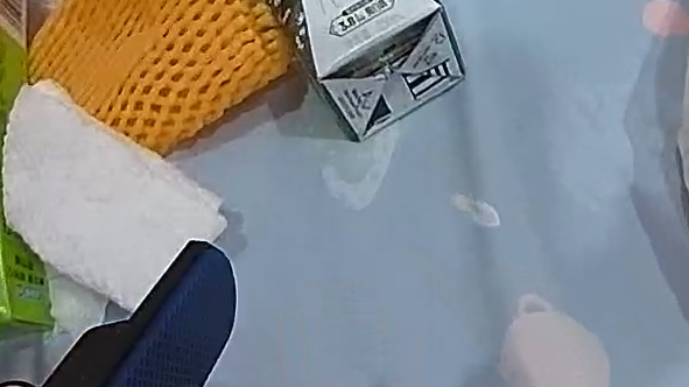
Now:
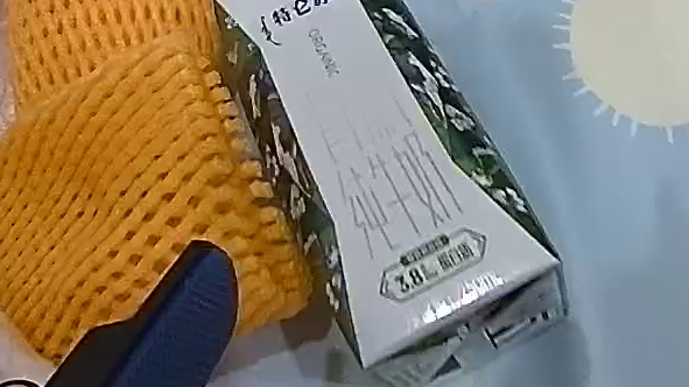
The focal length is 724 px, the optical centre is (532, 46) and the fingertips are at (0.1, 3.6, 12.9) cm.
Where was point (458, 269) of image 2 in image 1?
[377, 14]
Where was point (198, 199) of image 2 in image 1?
out of view
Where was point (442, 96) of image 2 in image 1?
out of view
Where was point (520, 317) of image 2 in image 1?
[426, 64]
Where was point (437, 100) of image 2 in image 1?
out of view
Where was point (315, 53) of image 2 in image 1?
out of view
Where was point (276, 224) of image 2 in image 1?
[265, 14]
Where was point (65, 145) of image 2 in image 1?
out of view
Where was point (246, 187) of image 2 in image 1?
out of view
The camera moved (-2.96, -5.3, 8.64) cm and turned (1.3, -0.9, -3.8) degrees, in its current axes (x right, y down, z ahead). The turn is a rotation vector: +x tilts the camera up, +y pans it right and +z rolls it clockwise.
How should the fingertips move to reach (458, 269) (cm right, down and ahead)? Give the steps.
Match in image 1: (377, 14)
Lens distortion: small
Corrected for the turn = (377, 14) rotated by (-1.3, 0.9, 3.8) degrees = (391, 21)
Disparity in y = 21 - 269 = -248 px
Pixels from centre = 21 - 46 = -25 px
Depth = (focal length * move down - pixels from centre * move ahead) / disparity = (724 * (-5.3) - (-25) * 8.64) / (-248) = (-3837.2 - (-216)) / (-248) = -3621.2 / (-248) = 14.6 cm
Right of the camera ~ -1.5 cm
Down from the camera ~ 4.7 cm
Offset = (right, down, depth) - fingertips = (-1.5, 4.7, 14.6) - (0.1, 3.6, 12.9) = (-1.6, 1.1, 1.7) cm
Between the fingers? maybe
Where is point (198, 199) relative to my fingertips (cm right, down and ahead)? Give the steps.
Match in image 1: out of view, so can't triangulate
Depth ~ 14.8 cm
Right of the camera ~ -7.5 cm
Down from the camera ~ 3.4 cm
Offset = (right, down, depth) - fingertips = (-7.5, 3.4, 14.8) - (0.1, 3.6, 12.9) = (-7.6, -0.2, 1.9) cm
Between the fingers? no
